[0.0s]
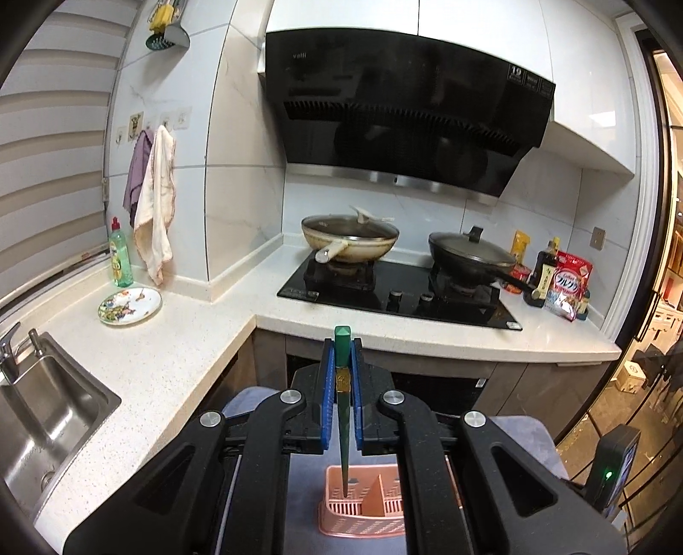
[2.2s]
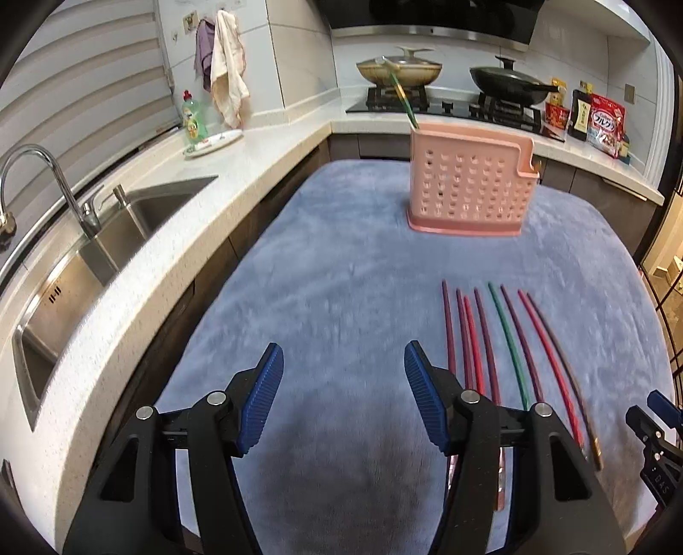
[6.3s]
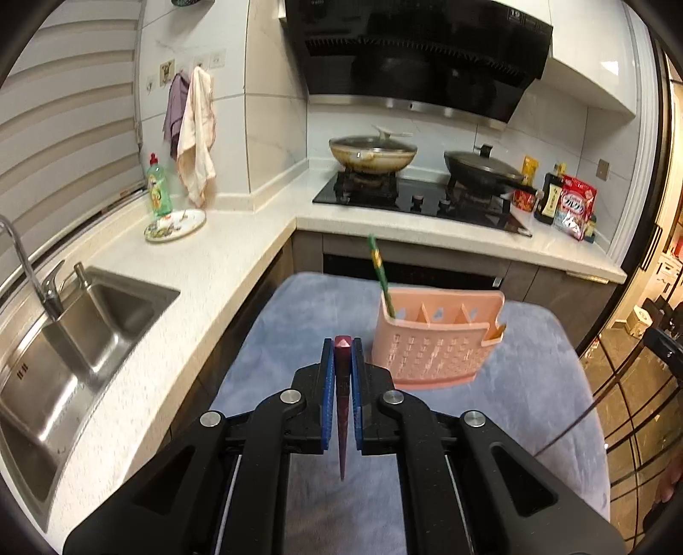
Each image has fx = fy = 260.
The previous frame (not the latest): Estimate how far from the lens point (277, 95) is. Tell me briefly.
I'd say 65.6 cm.

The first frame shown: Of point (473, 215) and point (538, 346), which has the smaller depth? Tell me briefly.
Point (538, 346) is closer.

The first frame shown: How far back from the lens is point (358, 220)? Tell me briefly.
It's about 82.0 cm away.

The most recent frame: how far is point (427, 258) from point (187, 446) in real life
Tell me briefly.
Just about 76.5 cm.

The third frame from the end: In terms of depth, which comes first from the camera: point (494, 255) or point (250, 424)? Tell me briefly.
Point (250, 424), by the look of it.

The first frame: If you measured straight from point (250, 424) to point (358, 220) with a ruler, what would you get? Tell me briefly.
~79.0 cm

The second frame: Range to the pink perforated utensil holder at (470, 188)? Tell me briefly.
That's 30.1 cm.

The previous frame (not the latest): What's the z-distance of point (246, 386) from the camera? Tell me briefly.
The depth is 8.4 cm.

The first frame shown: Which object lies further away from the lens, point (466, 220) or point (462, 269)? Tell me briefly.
That would be point (466, 220).

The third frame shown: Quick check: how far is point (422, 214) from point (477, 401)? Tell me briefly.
It comes to 58.6 cm.

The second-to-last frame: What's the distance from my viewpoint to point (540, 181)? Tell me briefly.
Close to 61.8 cm.

